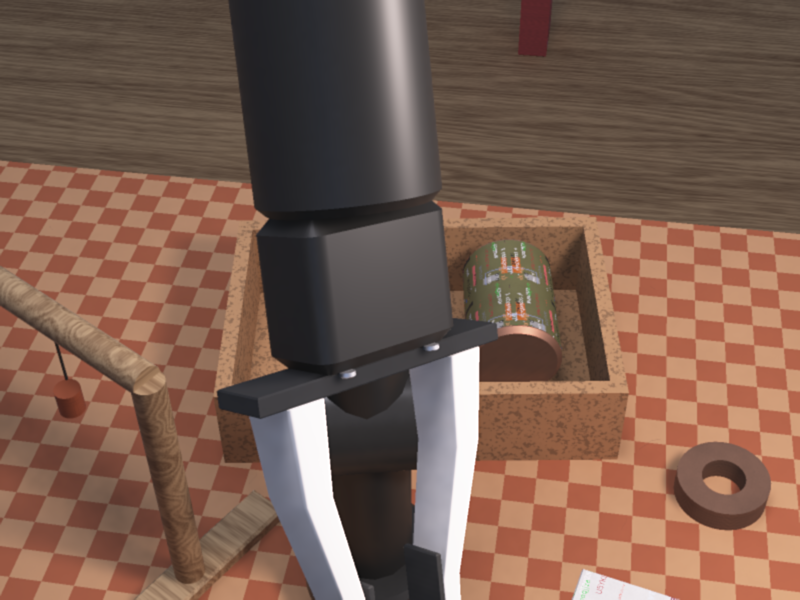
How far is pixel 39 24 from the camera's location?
9.393 ft

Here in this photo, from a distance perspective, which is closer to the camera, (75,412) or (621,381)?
(75,412)

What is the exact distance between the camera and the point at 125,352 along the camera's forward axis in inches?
28.31

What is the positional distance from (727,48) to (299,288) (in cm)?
258.6

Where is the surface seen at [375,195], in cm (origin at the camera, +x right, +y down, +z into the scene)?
(-0.7, -2.9, 33.6)

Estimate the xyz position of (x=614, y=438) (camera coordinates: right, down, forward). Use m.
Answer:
(0.161, 0.104, 0.913)

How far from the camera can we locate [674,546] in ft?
2.860

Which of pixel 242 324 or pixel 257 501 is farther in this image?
pixel 242 324

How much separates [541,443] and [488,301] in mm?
120

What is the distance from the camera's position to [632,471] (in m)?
0.922

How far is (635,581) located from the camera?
0.851m

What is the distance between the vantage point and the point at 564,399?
2.899 feet

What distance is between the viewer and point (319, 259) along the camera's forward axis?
339mm

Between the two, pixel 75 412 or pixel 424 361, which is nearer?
pixel 424 361

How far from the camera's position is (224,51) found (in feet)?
9.076

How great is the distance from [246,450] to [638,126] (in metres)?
1.787

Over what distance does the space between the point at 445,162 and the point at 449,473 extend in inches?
82.18
